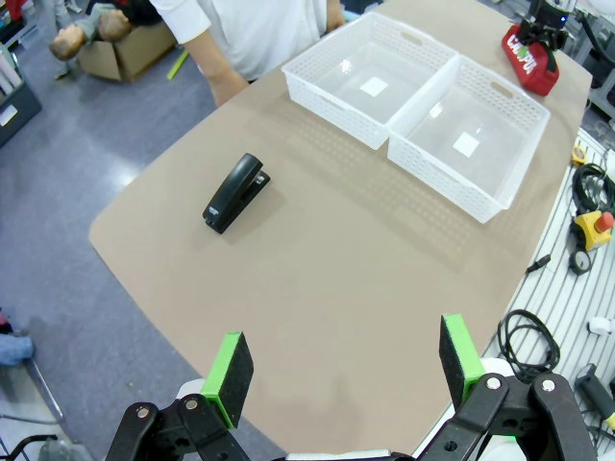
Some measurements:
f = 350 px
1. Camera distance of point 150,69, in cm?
202.1 centimeters
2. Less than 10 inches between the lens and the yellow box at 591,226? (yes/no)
no
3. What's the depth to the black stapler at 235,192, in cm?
48.3 centimeters
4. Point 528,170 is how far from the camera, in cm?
55.7 centimeters
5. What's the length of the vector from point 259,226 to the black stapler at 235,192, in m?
0.063 meters
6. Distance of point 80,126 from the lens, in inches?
72.6 inches
